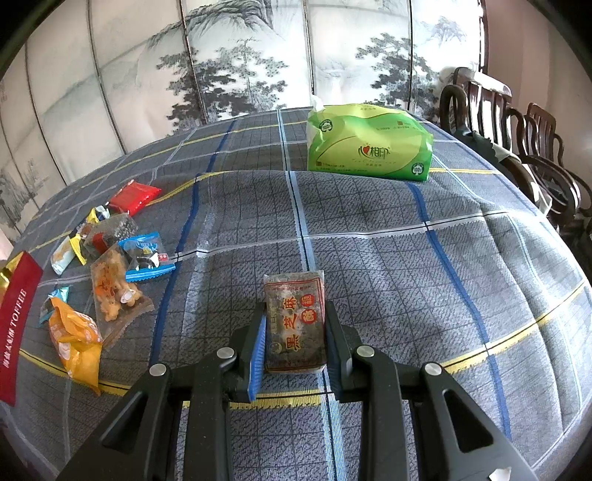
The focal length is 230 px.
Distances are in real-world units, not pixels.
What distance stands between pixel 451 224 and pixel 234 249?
0.168m

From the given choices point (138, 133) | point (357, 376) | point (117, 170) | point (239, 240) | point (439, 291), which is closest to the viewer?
point (357, 376)

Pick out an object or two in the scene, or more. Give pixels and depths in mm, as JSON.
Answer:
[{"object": "green tissue pack", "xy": [370, 142], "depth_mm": 184}, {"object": "scattered loose snacks", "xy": [110, 259], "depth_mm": 139}]

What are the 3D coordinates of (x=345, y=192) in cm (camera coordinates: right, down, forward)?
(4.0, -4.4, 18.0)

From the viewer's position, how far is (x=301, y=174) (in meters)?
0.199

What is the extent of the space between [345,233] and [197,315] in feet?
0.365

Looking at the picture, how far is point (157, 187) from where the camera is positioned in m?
0.245

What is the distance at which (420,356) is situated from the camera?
0.095 m

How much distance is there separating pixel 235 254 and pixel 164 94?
110.2cm

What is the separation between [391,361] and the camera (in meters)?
0.068

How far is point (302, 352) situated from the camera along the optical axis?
96 millimetres

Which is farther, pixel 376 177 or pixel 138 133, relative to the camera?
pixel 138 133

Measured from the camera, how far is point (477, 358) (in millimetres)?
84

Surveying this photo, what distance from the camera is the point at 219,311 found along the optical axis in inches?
4.89

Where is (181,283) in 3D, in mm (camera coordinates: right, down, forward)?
(-78, 25, 140)

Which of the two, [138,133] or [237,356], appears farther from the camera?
[138,133]

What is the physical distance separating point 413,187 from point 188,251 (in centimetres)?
19.4

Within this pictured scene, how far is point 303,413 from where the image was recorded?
8.4 cm
